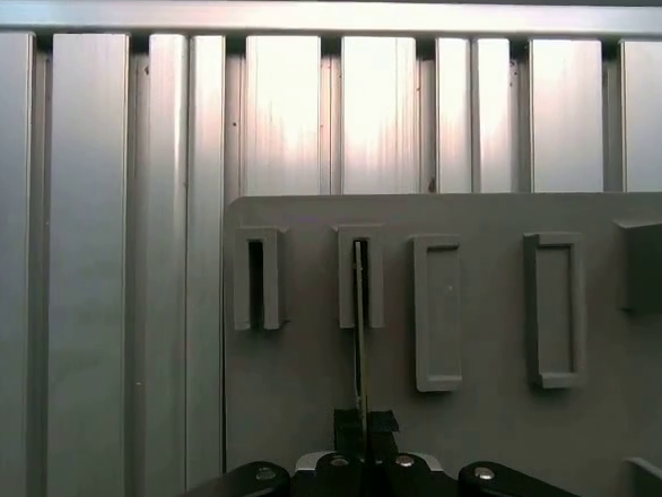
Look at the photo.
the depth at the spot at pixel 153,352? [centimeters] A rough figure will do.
18 cm.
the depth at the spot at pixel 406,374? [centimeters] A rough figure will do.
18 cm.
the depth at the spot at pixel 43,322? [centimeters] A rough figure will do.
18 cm.
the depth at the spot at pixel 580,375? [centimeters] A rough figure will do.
17 cm.
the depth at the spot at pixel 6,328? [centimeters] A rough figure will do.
18 cm.
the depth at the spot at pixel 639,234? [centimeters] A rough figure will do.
17 cm.
